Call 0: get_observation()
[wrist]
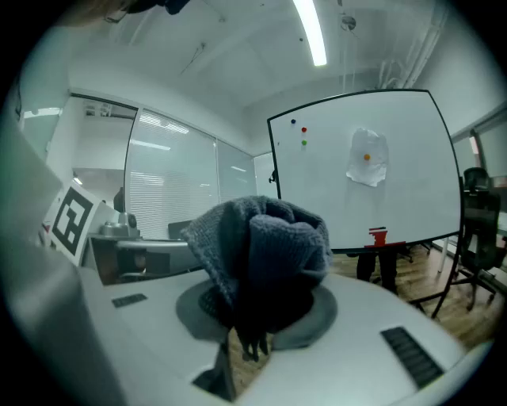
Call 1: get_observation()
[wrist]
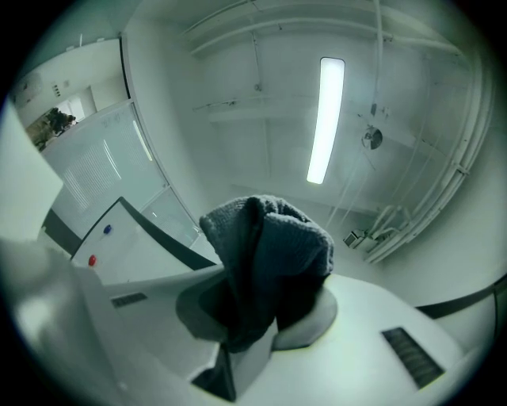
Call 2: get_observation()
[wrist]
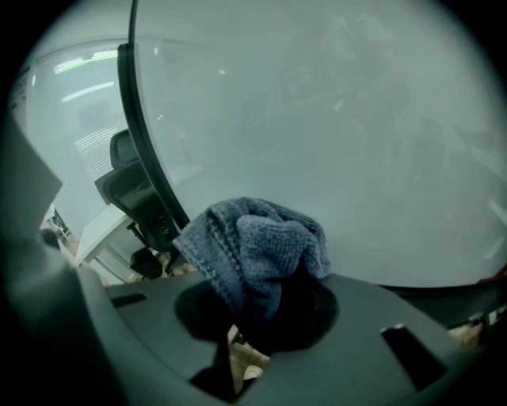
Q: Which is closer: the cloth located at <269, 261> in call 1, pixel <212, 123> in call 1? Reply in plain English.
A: the cloth located at <269, 261> in call 1
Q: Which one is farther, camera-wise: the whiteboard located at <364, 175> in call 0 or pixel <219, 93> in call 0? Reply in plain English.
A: Pixel <219, 93> in call 0 is farther.
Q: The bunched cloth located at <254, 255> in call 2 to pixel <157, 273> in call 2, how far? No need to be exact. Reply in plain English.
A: The distance is about 4 ft.
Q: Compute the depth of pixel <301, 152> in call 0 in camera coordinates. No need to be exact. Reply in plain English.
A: The depth is 2 ft.
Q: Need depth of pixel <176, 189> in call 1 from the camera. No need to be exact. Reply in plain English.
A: Looks like 6 ft.
